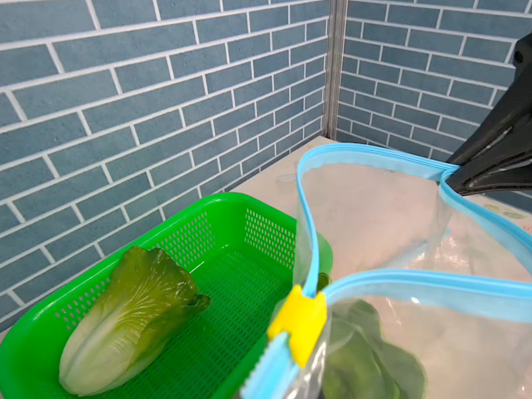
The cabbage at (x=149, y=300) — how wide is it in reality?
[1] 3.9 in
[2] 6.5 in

1

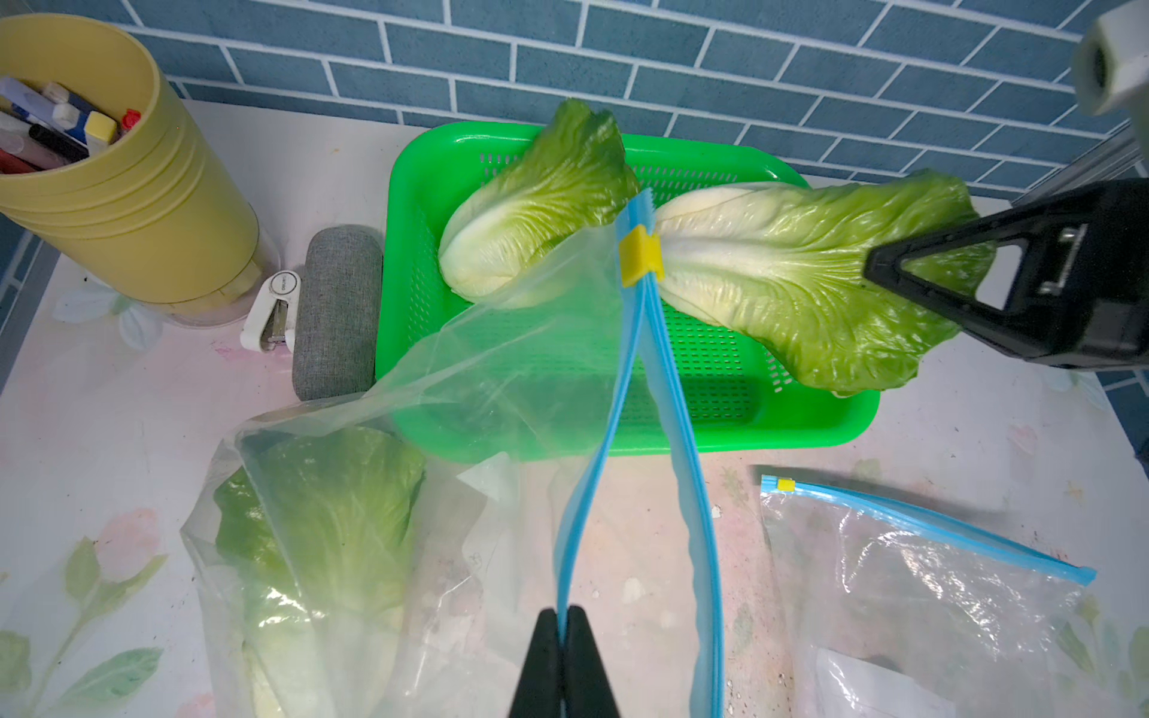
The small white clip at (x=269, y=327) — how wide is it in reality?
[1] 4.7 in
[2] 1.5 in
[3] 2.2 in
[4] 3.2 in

2

